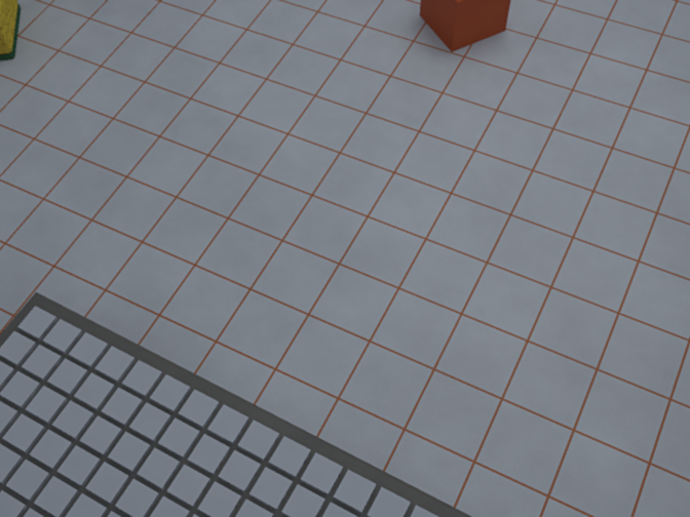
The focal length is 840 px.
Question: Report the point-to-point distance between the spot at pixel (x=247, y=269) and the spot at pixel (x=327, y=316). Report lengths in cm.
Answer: 6.0

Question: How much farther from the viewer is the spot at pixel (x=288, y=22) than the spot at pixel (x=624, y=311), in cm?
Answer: 14.7

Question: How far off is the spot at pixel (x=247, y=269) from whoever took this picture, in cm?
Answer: 51.8

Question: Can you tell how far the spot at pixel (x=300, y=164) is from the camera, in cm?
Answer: 56.4

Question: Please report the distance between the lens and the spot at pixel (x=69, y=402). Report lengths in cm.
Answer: 45.1

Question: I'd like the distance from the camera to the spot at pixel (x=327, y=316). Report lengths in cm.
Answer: 49.8

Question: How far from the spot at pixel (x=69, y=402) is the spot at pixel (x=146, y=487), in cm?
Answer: 6.8

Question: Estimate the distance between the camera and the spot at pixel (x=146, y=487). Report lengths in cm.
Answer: 42.4

